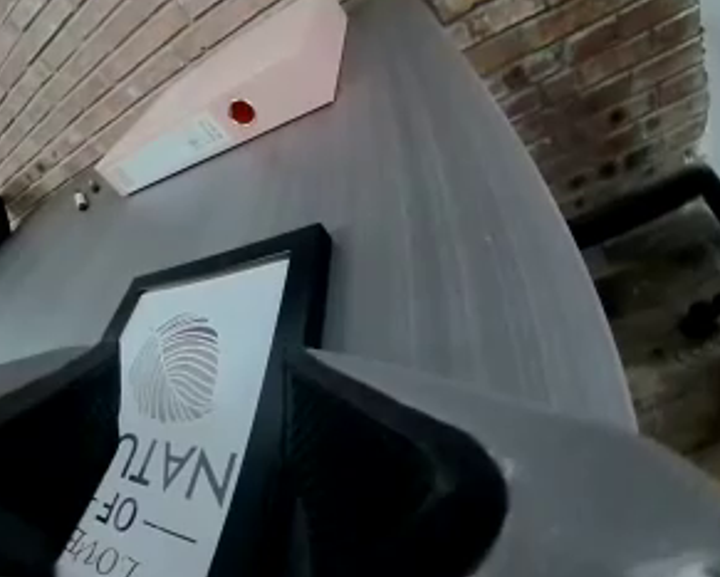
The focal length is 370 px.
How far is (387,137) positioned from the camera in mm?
232

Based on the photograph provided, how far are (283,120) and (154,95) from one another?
0.501 metres

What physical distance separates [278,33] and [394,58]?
136 millimetres

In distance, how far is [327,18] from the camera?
341 millimetres

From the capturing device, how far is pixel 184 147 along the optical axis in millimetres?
337

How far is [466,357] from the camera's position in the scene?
0.136 m

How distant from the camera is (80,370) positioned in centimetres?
7.5

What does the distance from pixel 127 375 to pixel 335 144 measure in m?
0.201

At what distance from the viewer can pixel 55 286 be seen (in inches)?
13.61

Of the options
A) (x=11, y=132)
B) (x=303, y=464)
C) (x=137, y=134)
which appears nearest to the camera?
(x=303, y=464)

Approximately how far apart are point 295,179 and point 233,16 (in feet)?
1.546

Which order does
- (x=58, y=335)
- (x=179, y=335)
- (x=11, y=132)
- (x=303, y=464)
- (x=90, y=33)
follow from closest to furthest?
(x=303, y=464) → (x=179, y=335) → (x=58, y=335) → (x=90, y=33) → (x=11, y=132)

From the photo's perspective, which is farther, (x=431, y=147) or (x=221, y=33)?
(x=221, y=33)

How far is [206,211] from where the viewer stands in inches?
11.21

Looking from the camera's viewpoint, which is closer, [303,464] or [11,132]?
[303,464]

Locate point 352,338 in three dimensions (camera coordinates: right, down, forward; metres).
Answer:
(-0.003, 0.019, 0.159)

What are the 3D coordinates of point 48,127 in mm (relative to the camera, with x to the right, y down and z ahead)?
(-749, -367, 643)

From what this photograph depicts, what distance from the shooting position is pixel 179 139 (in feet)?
1.081

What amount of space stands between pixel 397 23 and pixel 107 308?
38.5cm

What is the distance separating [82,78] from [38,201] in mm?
563

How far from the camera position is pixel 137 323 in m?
0.212

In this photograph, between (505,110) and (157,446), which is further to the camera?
(505,110)

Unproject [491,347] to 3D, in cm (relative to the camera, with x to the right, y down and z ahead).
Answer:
(4.3, 2.0, 13.4)
